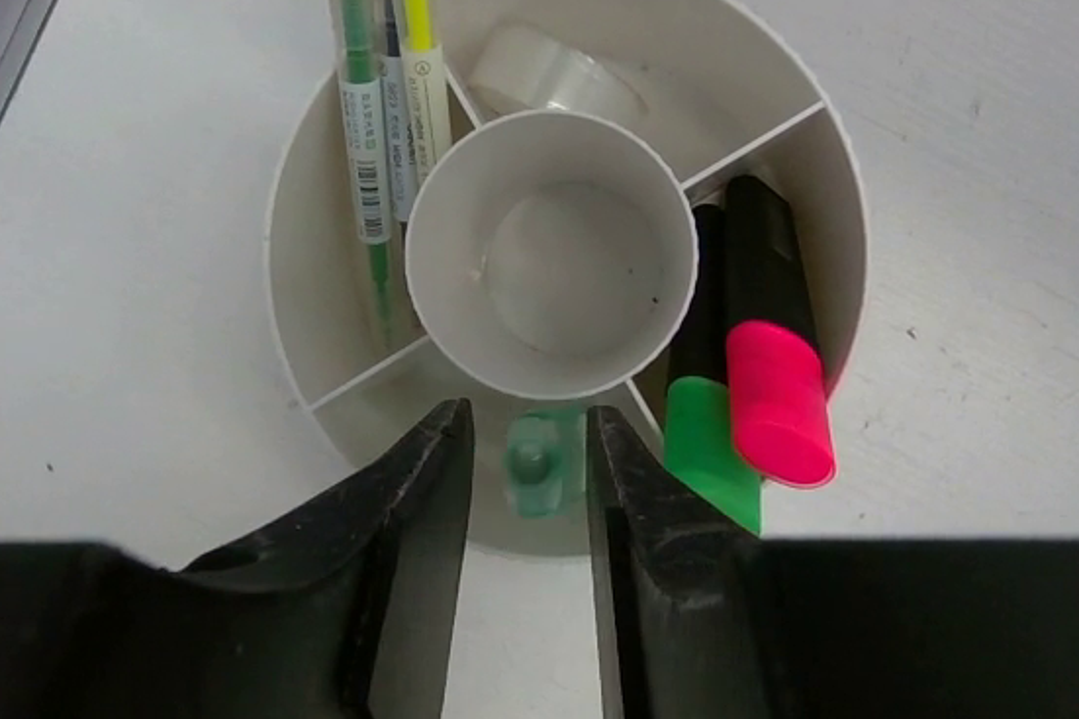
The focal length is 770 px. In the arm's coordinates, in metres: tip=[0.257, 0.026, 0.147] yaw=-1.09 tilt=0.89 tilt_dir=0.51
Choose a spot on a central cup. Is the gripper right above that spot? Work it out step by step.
Central cup: at (555, 259)
Spot straight below the gripper: (533, 413)
Offset right in the picture ≈ -0.001 m
Offset up in the picture ≈ 0.042 m
Picture right, in the arm's axes = (cos(yaw), sin(yaw)) = (cos(-1.09), sin(-1.09)) = (0.462, -0.887)
Picture up, in the arm's axes = (-sin(yaw), cos(yaw)) = (0.887, 0.462)
Move = offset right × picture right + offset up × picture up = -0.001 × (0.462, -0.887) + 0.042 × (0.887, 0.462) = (0.037, 0.020) m
New position = tip + move = (0.257, 0.026) + (0.037, 0.020) = (0.294, 0.046) m
Length of the move = √(0.037² + 0.020²) = 0.042 m
Lined up (within 0.02 m)? 0.042 ≥ 0.02, so no
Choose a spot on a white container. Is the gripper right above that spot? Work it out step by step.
White container: at (825, 171)
Spot straight below the gripper: (533, 413)
Offset right in the picture ≈ 0.071 m
Offset up in the picture ≈ 0.059 m
Picture right, in the arm's axes = (cos(yaw), sin(yaw)) = (cos(-1.09), sin(-1.09)) = (0.462, -0.887)
Picture up, in the arm's axes = (-sin(yaw), cos(yaw)) = (0.887, 0.462)
Move = offset right × picture right + offset up × picture up = 0.071 × (0.462, -0.887) + 0.059 × (0.887, 0.462) = (0.085, -0.036) m
New position = tip + move = (0.257, 0.026) + (0.085, -0.036) = (0.342, -0.010) m
Length of the move = √(0.085² + (-0.036)²) = 0.092 m
Lined up (within 0.02 m)? 0.092 ≥ 0.02, so no
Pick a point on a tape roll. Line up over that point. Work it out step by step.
Tape roll: at (541, 69)
Spot straight below the gripper: (533, 413)
Offset right in the picture ≈ -0.001 m
Offset up in the picture ≈ 0.087 m
Picture right, in the arm's axes = (cos(yaw), sin(yaw)) = (cos(-1.09), sin(-1.09)) = (0.462, -0.887)
Picture up, in the arm's axes = (-sin(yaw), cos(yaw)) = (0.887, 0.462)
Move = offset right × picture right + offset up × picture up = -0.001 × (0.462, -0.887) + 0.087 × (0.887, 0.462) = (0.077, 0.041) m
New position = tip + move = (0.257, 0.026) + (0.077, 0.041) = (0.334, 0.067) m
Length of the move = √(0.077² + 0.041²) = 0.087 m
Already lined up (within 0.02 m)? 0.087 ≥ 0.02, so no
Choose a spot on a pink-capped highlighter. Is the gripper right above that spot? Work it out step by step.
Pink-capped highlighter: at (782, 396)
Spot straight below the gripper: (533, 413)
Offset right in the picture ≈ 0.053 m
Offset up in the picture ≈ 0.004 m
Picture right, in the arm's axes = (cos(yaw), sin(yaw)) = (cos(-1.09), sin(-1.09)) = (0.462, -0.887)
Picture up, in the arm's axes = (-sin(yaw), cos(yaw)) = (0.887, 0.462)
Move = offset right × picture right + offset up × picture up = 0.053 × (0.462, -0.887) + 0.004 × (0.887, 0.462) = (0.028, -0.045) m
New position = tip + move = (0.257, 0.026) + (0.028, -0.045) = (0.285, -0.019) m
Length of the move = √(0.028² + (-0.045)²) = 0.053 m
Lined up (within 0.02 m)? 0.053 ≥ 0.02, so no
